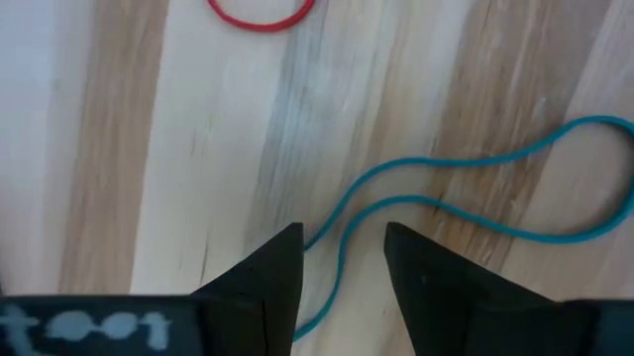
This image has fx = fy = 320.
1. Has the spot at 31,327 got more than 0.07 meters of space between it and the camera?
nope
2. What distance separates the spot at 376,324 from the camera? (Unit: m)
about 0.108 meters
3. What is the depth value of the spot at 29,84? (Unit: m)
about 0.113 meters
4. Say how far the spot at 145,129 is from the spot at 54,215. (Unit: m)
about 0.054 meters
5. Checking: how far is the spot at 367,60 from my camera right now? (Unit: m)
about 0.093 meters
6. From the camera, how far is the spot at 54,215? (Unit: m)
about 0.122 meters
7. what depth is the spot at 145,129 at
(Unit: m)
about 0.109 meters
8. How far off is the spot at 614,258 from whoever took this picture? (Unit: m)
about 0.091 meters
